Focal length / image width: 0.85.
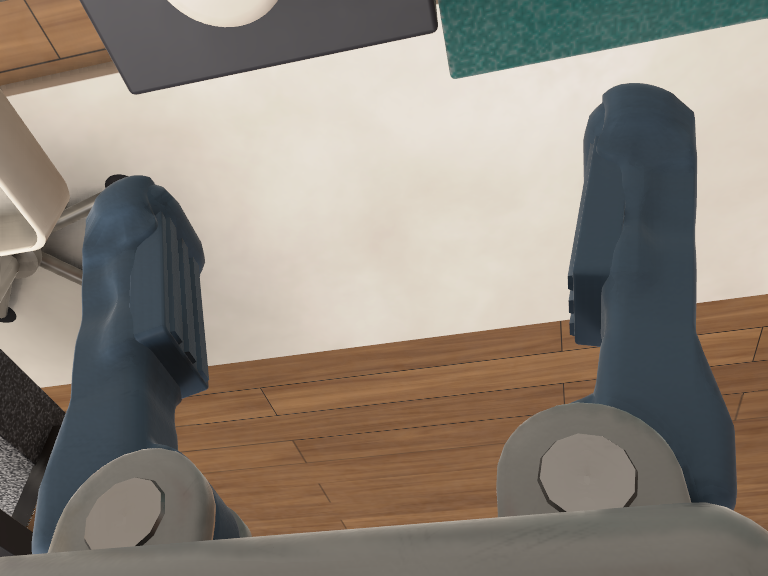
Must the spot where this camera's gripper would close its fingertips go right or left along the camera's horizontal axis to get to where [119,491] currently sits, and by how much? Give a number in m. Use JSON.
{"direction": "left", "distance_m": 0.029}

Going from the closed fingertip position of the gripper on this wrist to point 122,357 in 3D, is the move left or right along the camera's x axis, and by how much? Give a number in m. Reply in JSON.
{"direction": "left", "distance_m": 0.036}

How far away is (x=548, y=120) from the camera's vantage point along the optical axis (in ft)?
3.45

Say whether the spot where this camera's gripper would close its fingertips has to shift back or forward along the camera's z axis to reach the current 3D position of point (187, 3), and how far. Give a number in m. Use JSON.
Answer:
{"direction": "forward", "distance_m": 0.044}

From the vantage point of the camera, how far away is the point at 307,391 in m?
1.69

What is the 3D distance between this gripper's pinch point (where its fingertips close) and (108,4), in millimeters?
120

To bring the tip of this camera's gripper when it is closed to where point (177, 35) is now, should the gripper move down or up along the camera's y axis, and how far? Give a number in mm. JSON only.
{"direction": "up", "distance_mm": 55}

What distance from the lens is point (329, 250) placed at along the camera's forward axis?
126.2 centimetres

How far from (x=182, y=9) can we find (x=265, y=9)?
21mm

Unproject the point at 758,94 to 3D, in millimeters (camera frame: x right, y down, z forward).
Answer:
(579, -299, 1012)

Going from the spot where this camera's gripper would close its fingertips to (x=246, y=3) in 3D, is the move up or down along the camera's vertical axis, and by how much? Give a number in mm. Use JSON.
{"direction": "up", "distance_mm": 52}

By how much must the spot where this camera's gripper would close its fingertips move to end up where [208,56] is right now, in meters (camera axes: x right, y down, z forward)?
(-0.052, -0.050, 0.078)

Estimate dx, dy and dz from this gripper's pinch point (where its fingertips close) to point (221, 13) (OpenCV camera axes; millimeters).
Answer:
(-40, -50, 46)

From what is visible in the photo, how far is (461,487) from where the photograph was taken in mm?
2044

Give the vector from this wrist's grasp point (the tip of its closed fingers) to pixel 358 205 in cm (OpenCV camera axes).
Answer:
(-4.5, -12.9, 106.0)

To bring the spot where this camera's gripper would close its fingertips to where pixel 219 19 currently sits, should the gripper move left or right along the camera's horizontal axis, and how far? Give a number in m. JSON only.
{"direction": "left", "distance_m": 0.041}

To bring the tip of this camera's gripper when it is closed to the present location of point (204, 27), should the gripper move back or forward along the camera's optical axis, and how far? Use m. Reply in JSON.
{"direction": "forward", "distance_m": 0.071}

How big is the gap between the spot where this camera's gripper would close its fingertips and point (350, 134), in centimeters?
98.3
